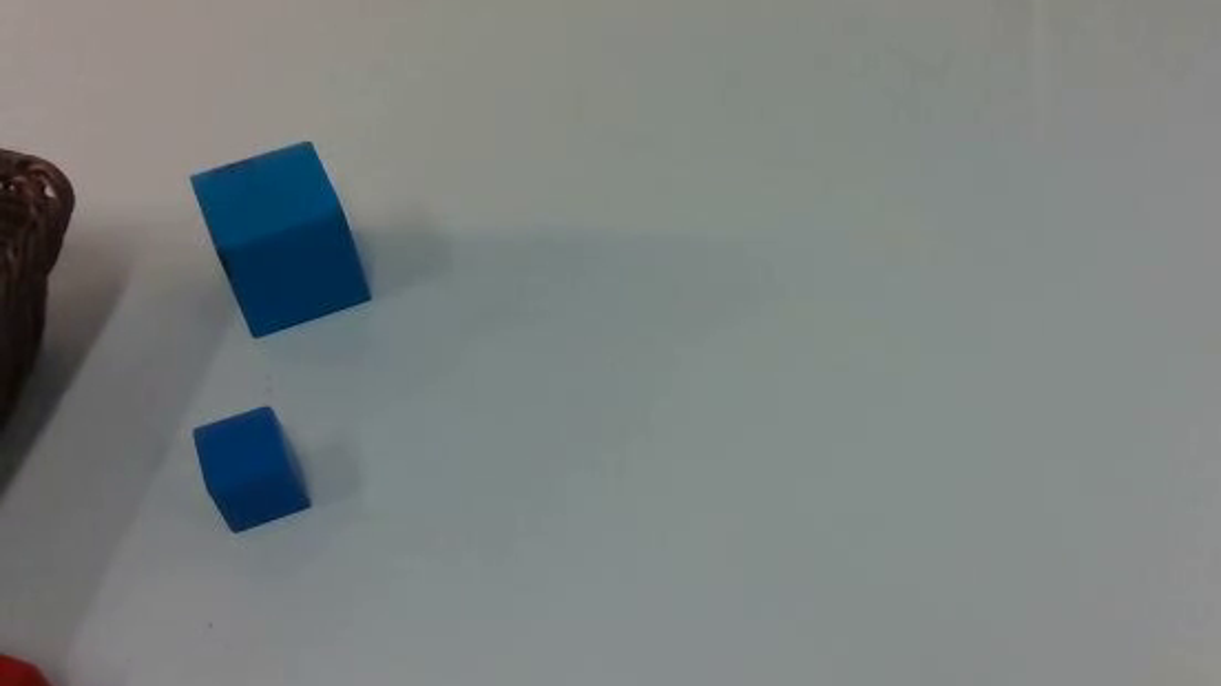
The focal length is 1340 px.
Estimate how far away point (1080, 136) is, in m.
0.606
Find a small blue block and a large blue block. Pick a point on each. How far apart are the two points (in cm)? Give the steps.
Small blue block: pixel (251, 465), depth ≈ 46.9 cm
Large blue block: pixel (279, 237), depth ≈ 51.3 cm
Difference in the image plane ≈ 8.6 cm
Depth difference = 51.3 - 46.9 = 4.4 cm
Distance = sqrt(difference in the image plane^2 + depth difference^2) = sqrt(8.6^2 + 4.4^2) = 9.7 cm
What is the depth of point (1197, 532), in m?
0.466
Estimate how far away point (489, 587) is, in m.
0.464
